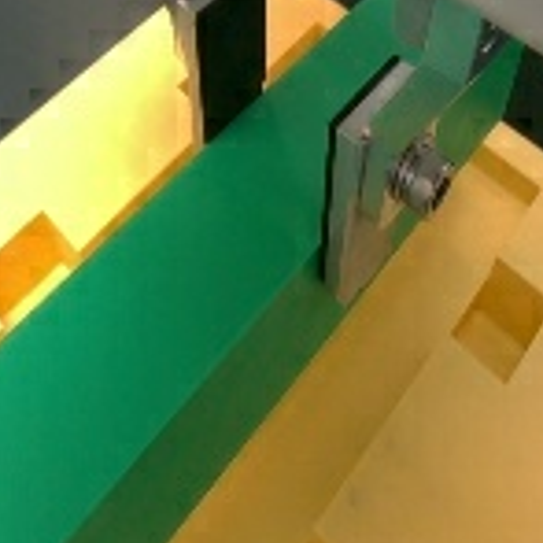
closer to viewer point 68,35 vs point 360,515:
point 360,515
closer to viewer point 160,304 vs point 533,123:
point 160,304
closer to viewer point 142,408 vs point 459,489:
point 142,408
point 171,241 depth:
12.8 cm
